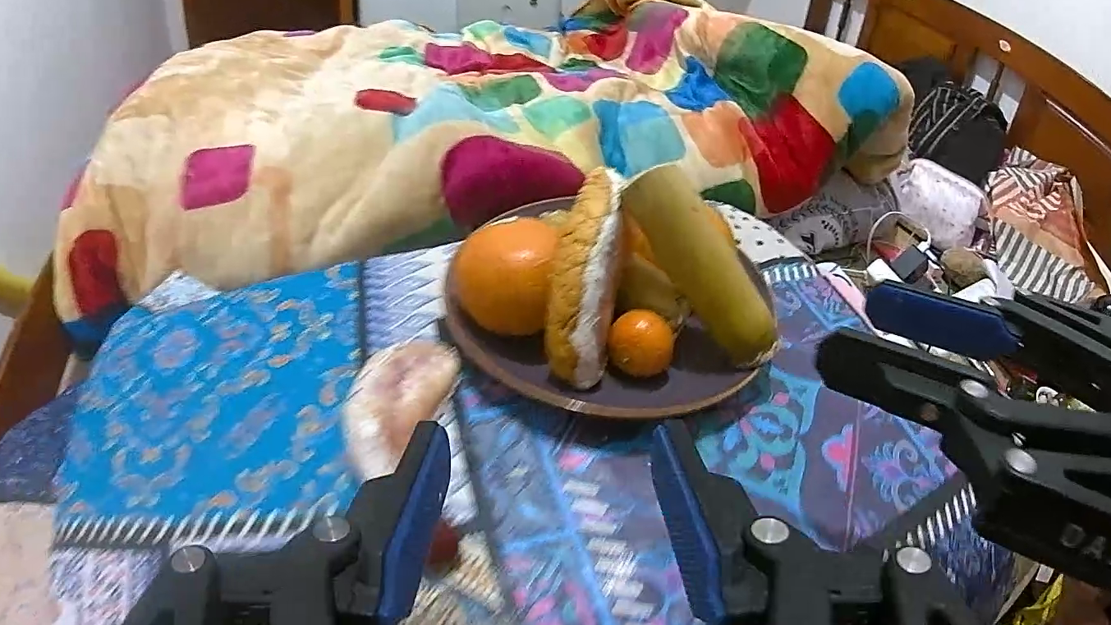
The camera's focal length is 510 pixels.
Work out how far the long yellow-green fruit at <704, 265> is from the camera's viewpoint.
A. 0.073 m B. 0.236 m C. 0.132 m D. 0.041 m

B. 0.236 m

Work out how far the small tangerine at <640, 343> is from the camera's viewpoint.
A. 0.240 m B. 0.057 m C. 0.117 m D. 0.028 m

A. 0.240 m

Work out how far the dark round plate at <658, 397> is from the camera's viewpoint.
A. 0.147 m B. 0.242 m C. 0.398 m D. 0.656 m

B. 0.242 m

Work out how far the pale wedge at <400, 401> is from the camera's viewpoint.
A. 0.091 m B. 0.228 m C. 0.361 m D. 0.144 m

B. 0.228 m

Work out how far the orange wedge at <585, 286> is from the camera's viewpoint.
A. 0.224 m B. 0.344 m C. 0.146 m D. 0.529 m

A. 0.224 m

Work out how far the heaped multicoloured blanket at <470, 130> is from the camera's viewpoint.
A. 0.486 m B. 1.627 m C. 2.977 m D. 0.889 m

A. 0.486 m

